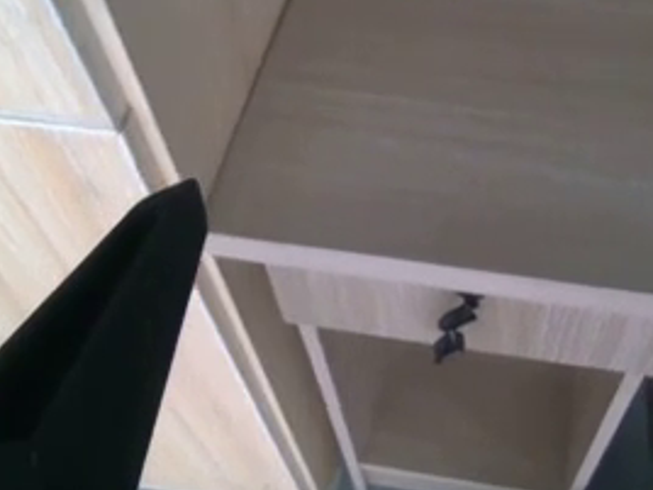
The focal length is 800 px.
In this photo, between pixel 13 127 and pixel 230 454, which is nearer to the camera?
pixel 13 127

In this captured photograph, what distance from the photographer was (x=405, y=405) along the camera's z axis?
1.064 m

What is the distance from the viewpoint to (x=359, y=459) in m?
1.020

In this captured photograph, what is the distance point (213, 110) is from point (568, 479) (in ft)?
2.225

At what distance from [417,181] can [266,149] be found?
10.5 centimetres

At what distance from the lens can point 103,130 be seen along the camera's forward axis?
1.429 ft

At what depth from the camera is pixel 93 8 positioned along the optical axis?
1.261ft

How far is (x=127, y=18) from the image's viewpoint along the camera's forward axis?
1.335ft

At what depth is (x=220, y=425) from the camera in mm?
811

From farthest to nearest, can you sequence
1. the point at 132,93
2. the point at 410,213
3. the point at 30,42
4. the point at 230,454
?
the point at 230,454 > the point at 410,213 > the point at 132,93 > the point at 30,42

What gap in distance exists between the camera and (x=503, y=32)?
601mm

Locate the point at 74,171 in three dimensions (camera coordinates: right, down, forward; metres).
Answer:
(-0.138, -0.040, 0.475)

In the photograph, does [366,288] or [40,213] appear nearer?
[40,213]

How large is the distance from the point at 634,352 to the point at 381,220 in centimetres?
21.5

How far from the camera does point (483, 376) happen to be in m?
1.075

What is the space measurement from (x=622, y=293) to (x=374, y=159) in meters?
0.185

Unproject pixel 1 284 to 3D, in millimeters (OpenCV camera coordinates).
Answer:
(-235, 29, 631)

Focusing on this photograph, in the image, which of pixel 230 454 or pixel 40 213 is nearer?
pixel 40 213

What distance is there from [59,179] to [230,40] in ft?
0.459

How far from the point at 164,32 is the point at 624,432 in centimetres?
93.9

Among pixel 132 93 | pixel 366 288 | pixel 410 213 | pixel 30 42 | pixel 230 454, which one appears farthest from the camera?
pixel 230 454

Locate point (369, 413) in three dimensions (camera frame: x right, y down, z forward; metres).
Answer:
(0.058, 0.216, 1.039)

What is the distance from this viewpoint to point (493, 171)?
0.531 m
